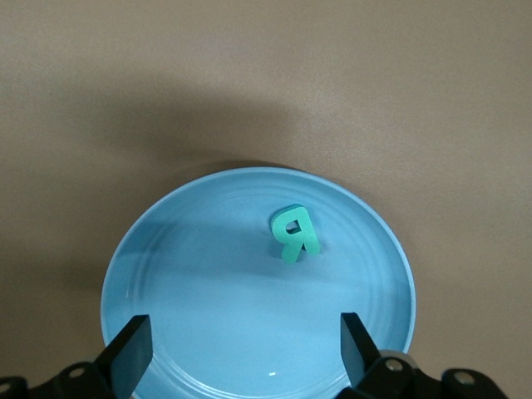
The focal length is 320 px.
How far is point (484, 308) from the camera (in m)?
0.233
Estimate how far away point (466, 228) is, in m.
0.219
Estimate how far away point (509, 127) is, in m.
0.206
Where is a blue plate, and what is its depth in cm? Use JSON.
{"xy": [192, 308], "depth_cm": 21.8}
